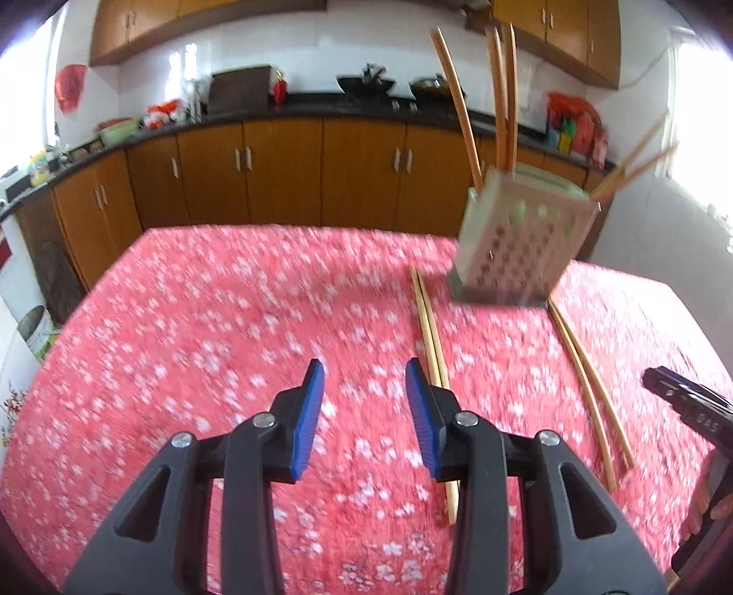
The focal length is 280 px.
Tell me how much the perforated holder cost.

I can't tell what the holder cost from a photo.

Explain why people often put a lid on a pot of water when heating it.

A lid keeps heat and steam in, so the water boils faster.

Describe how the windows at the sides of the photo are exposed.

Very bright and overexposed

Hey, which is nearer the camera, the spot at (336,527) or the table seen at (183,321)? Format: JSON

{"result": "spot at (336,527)"}

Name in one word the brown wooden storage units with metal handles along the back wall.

Cabinets

